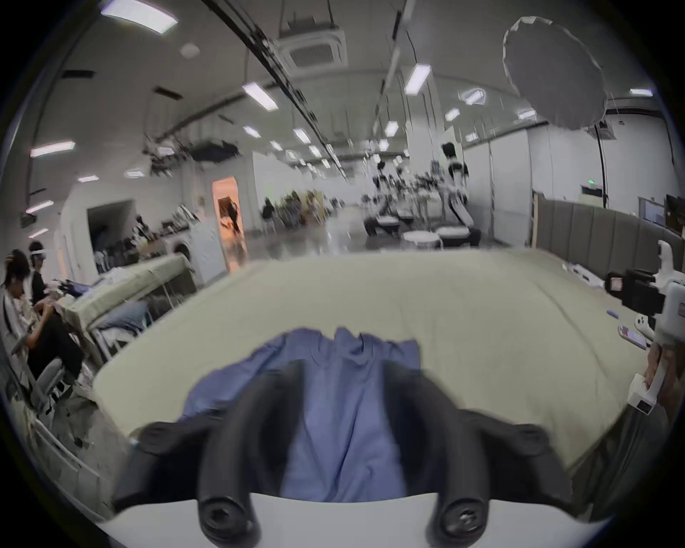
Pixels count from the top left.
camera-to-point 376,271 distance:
0.85 m
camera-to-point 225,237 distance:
6.80 m
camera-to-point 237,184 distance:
6.30 m
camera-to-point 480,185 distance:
3.04 m
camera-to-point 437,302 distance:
0.55 m
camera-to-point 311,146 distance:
6.75 m
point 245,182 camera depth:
6.26 m
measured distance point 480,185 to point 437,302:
3.86 m
